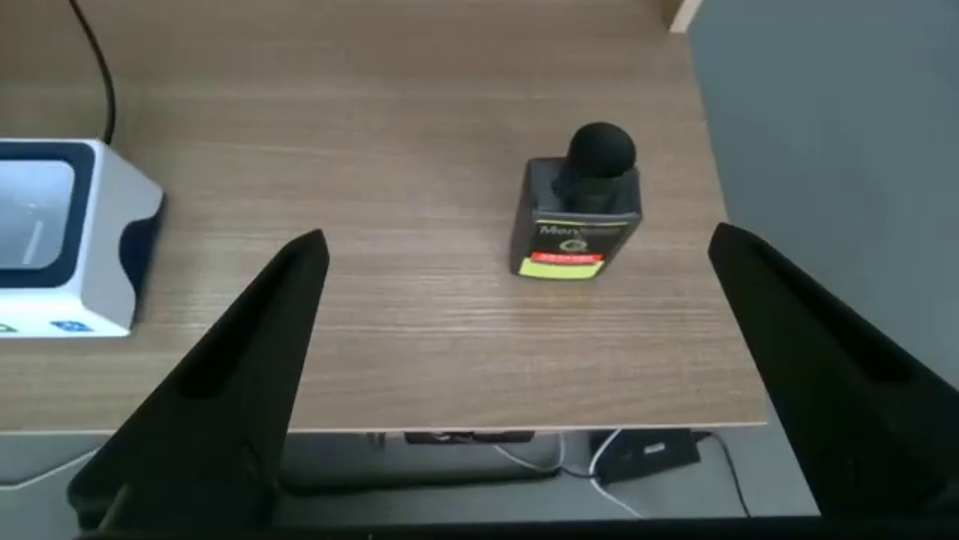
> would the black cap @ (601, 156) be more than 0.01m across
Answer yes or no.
yes
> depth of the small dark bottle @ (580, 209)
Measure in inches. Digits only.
9.8
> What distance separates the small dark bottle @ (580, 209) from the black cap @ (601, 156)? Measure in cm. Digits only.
3.0
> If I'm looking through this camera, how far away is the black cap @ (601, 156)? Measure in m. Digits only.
0.229
